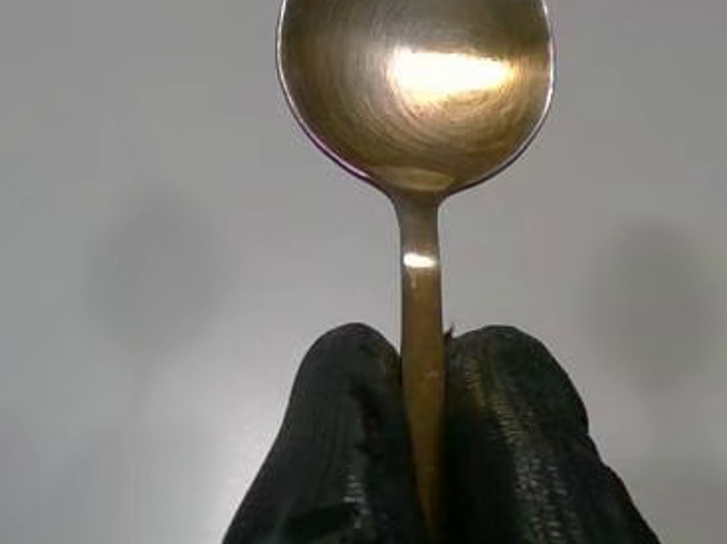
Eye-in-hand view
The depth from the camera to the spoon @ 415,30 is 12 cm.
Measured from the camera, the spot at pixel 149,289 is 25 cm away.
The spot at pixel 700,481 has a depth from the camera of 20 cm.
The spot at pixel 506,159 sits 12 cm from the camera.
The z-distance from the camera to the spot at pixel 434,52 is 12 cm.
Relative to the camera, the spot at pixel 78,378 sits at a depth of 23 cm.
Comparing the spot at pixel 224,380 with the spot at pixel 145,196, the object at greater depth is the spot at pixel 145,196.
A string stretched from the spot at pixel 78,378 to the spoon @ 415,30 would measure 15 cm.
